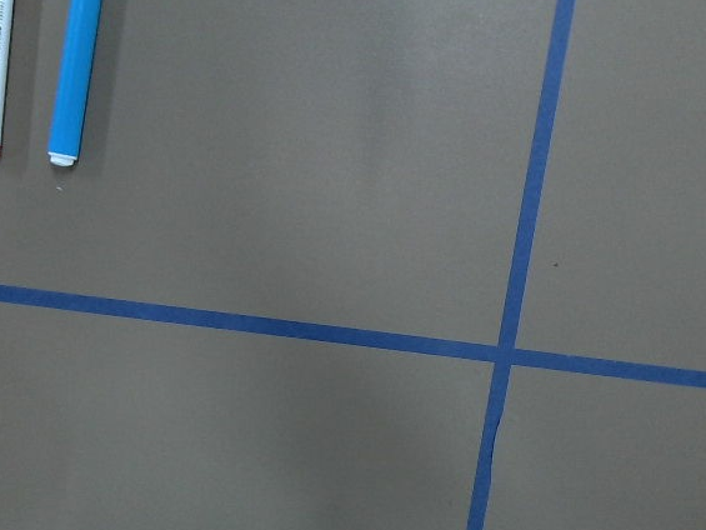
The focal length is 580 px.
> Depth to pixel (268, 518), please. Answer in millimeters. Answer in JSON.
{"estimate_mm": 350}
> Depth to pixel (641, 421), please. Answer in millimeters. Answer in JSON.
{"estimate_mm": 350}
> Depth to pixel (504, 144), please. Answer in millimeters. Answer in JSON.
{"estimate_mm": 331}
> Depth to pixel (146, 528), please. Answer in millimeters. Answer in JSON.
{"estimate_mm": 349}
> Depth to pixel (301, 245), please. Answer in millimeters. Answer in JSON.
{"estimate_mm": 333}
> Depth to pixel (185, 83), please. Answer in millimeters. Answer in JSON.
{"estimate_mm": 322}
